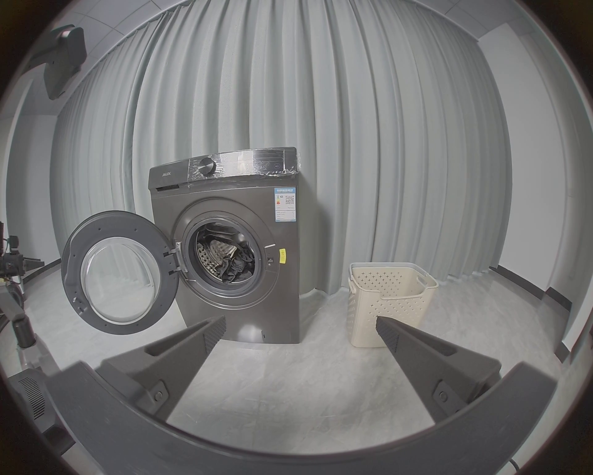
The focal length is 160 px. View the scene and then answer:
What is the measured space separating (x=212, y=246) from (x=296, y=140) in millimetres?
768

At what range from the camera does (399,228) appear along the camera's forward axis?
0.951m

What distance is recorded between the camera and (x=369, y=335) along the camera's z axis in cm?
61.1

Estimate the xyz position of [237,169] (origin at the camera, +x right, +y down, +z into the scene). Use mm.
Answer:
(-188, -214, 467)

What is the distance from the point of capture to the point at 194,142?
85.7 centimetres

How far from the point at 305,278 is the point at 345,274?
288 millimetres

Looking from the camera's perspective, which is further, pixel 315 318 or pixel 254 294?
pixel 315 318

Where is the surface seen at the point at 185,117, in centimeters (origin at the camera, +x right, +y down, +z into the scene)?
(-74.4, -79.5, 77.8)

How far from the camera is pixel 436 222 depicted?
3.046 feet

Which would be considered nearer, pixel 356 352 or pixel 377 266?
pixel 356 352

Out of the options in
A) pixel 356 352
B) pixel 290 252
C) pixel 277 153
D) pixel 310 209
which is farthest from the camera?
pixel 310 209

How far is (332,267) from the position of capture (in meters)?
1.040

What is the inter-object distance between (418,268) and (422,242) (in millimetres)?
438

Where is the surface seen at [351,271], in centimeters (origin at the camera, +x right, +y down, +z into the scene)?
(25.0, 15.9, 70.6)

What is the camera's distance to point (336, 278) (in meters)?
1.085

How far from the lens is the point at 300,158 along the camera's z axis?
32.86 inches

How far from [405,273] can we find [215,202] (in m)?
0.953

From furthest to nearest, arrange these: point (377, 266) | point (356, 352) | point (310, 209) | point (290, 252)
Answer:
point (310, 209), point (377, 266), point (356, 352), point (290, 252)

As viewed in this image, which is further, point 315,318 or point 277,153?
point 315,318

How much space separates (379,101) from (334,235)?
892mm

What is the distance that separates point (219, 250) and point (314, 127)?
918mm

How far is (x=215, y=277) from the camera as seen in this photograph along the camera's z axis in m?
0.659

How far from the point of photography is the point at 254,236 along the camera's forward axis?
545mm
